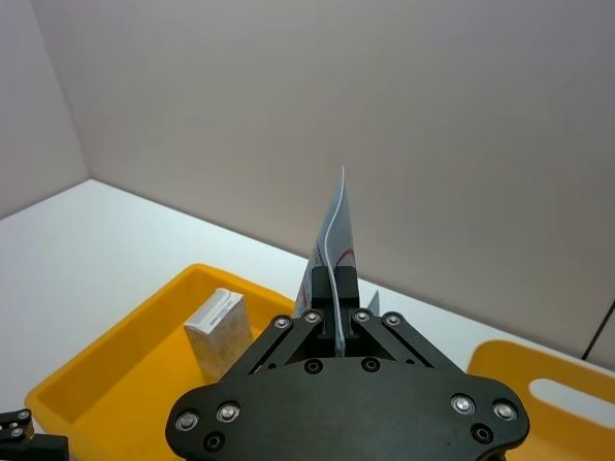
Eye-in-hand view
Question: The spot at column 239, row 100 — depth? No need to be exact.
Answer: Roughly 0.53 metres from the viewpoint.

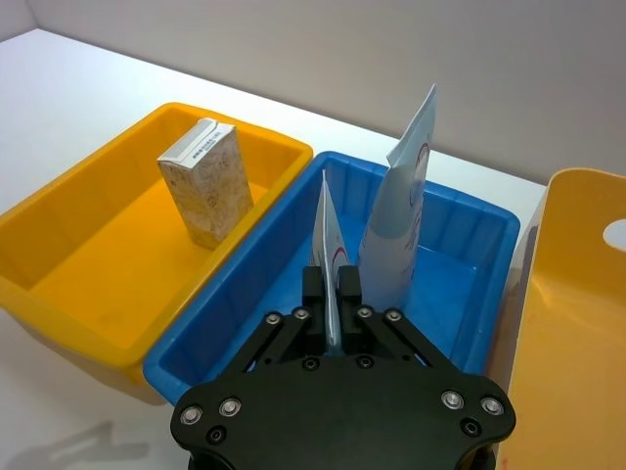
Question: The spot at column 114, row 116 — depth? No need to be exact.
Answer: Roughly 0.50 metres from the viewpoint.

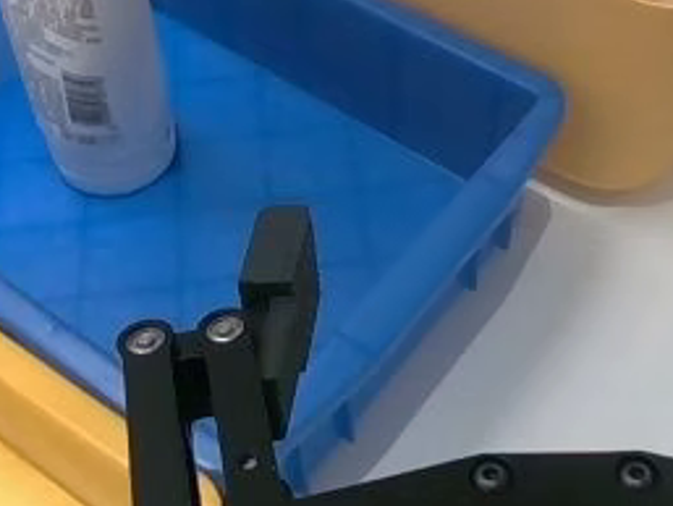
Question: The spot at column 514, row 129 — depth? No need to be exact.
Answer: Roughly 0.36 metres from the viewpoint.

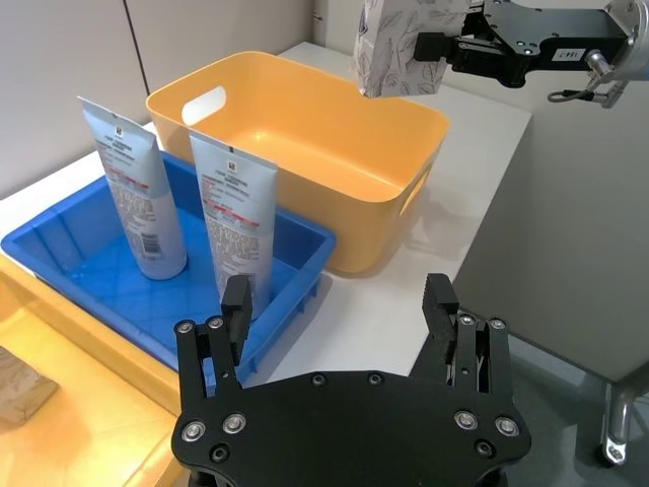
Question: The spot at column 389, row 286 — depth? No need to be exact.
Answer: Roughly 0.45 metres from the viewpoint.

